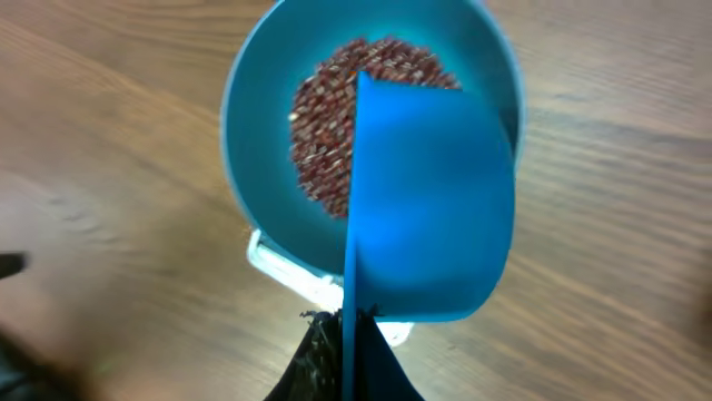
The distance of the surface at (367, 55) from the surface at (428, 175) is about 163 mm.
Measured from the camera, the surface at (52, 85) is 402 mm away.
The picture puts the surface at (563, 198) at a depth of 252 mm.
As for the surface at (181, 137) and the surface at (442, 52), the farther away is the surface at (181, 137).
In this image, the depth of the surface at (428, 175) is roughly 99 mm.
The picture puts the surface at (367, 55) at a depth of 236 mm.
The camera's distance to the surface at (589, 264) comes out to 249 mm.
